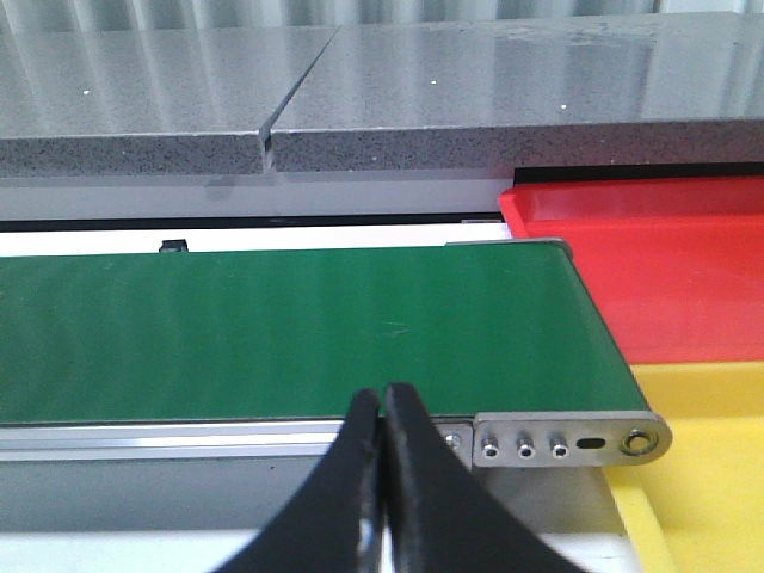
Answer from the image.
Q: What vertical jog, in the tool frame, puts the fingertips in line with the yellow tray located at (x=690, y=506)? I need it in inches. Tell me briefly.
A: Shift 5.3 inches down.
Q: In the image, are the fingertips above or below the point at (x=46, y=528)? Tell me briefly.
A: In the image, the fingertips are above the point at (x=46, y=528).
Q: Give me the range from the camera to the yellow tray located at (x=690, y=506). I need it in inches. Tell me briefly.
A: 11.2 inches from the camera.
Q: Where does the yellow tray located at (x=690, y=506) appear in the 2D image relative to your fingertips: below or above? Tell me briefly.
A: In the 2D image, the yellow tray located at (x=690, y=506) is below the fingertips.
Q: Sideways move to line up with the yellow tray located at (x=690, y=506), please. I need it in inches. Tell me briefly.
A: Around 5.8 inches right.
